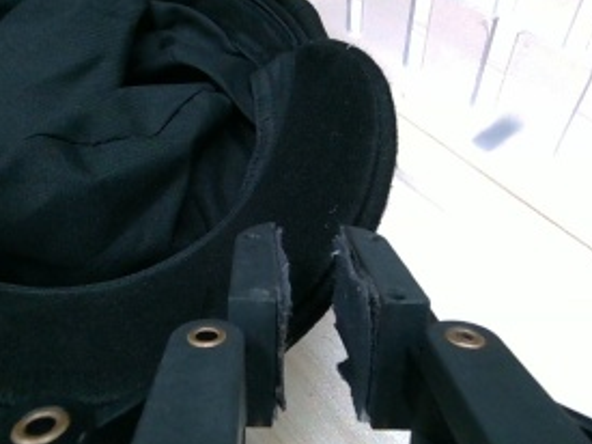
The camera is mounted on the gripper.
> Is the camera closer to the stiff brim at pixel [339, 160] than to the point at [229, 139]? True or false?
True
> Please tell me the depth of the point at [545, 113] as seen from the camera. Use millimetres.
Approx. 180 mm
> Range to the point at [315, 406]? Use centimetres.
Approx. 15.6 cm
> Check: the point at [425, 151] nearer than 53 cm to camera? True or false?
True
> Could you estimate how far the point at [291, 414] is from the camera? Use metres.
Approx. 0.154 m
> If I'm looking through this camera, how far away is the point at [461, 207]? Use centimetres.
Approx. 20.7 cm
